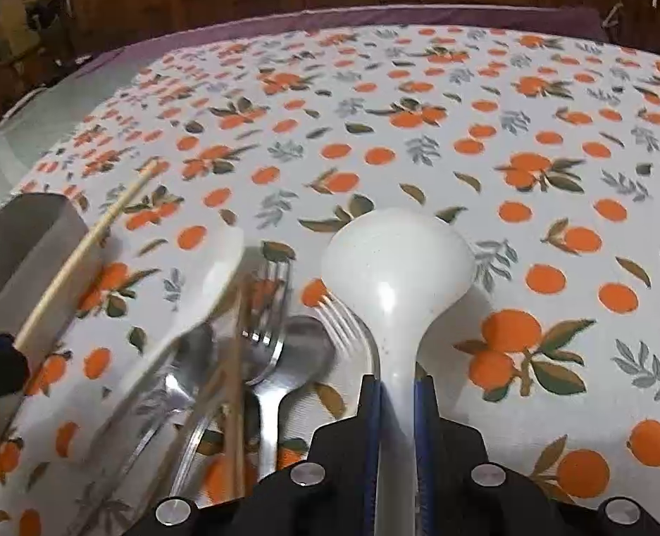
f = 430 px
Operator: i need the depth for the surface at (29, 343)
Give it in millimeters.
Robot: 223 millimeters.
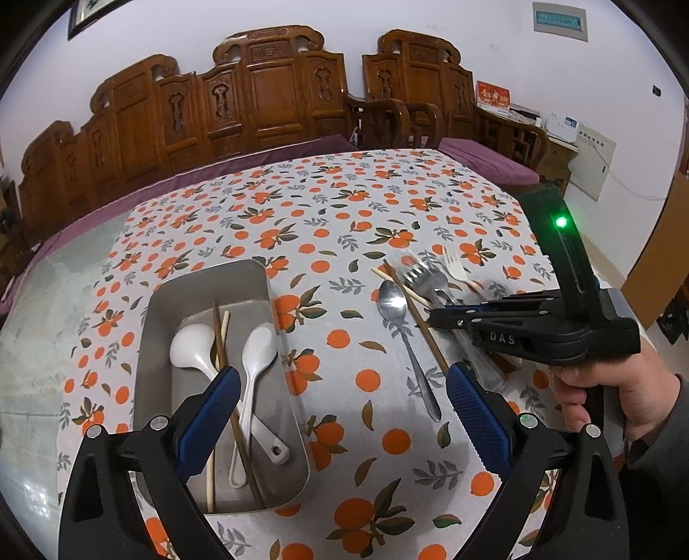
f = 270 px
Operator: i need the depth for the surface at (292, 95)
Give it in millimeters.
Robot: 958 millimeters.
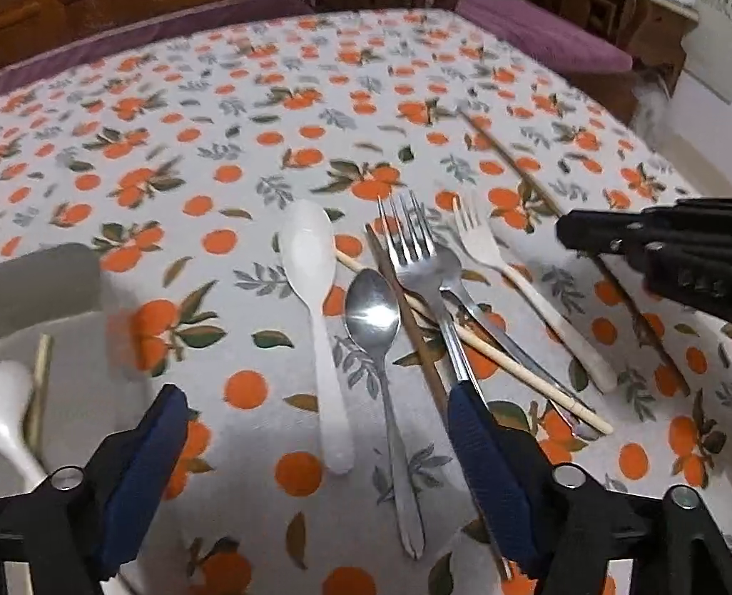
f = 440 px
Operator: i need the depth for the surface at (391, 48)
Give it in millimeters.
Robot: 475 millimeters.
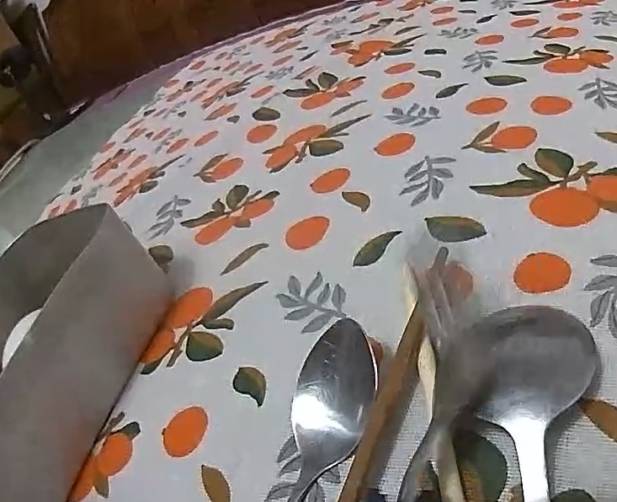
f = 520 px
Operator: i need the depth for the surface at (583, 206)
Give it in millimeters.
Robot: 175 millimeters.
